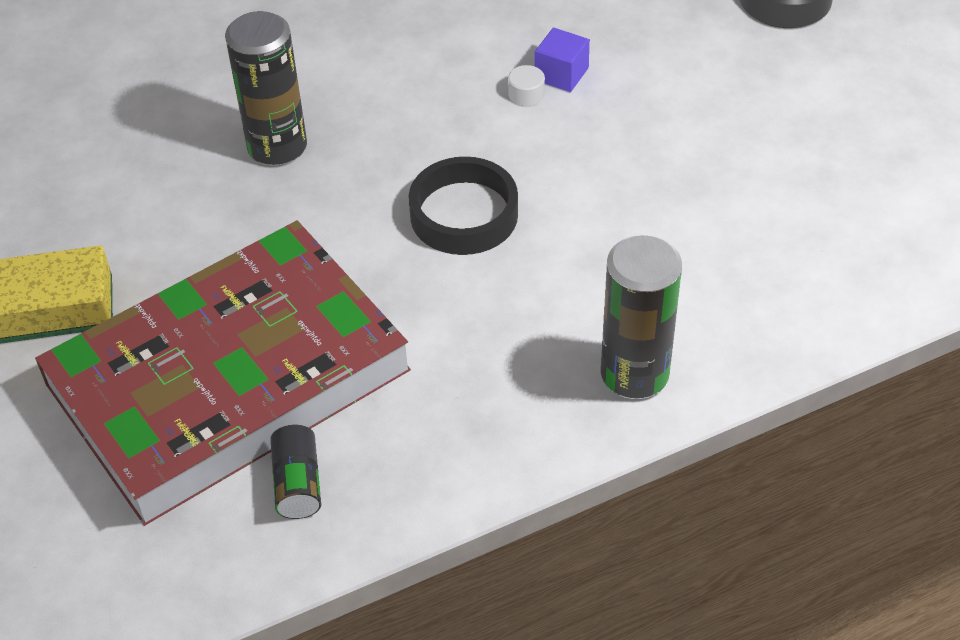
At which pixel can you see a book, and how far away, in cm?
(222, 368), 115.6 cm

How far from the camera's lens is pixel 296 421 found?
1148 millimetres

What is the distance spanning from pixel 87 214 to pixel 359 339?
11.78 inches

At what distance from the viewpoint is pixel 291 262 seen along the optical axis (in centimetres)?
122.3

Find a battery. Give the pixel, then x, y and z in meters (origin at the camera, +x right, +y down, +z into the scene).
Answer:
(295, 472), at (-0.132, 0.109, 1.098)

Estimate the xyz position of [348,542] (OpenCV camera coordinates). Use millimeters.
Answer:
(-94, 159, 1099)

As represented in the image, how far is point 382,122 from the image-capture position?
137.5 centimetres

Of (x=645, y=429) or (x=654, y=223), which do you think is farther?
(x=654, y=223)

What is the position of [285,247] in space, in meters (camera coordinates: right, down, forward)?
(-0.156, -0.058, 1.233)

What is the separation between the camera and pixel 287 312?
1.19m

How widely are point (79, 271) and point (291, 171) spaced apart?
0.702ft

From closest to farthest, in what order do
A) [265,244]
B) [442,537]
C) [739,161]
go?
[442,537] → [265,244] → [739,161]

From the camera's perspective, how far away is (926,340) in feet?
3.94

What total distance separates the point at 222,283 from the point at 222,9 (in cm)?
38.5

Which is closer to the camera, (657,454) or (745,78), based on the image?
(657,454)

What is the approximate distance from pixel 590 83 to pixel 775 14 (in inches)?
7.44

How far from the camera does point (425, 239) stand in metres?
1.28

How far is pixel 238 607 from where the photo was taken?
106.7 centimetres

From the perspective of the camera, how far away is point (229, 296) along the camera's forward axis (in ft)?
3.94
